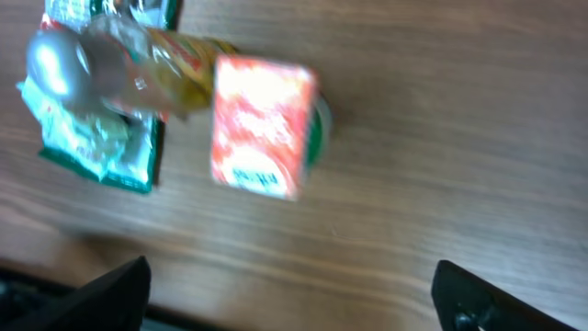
The depth of the orange Kleenex tissue pack @ column 266, row 88 is 156 millimeters.
The in-plane displacement between the gripper axis and the orange Kleenex tissue pack @ column 266, row 88 amounts to 13 millimeters to the left and 42 millimeters up.
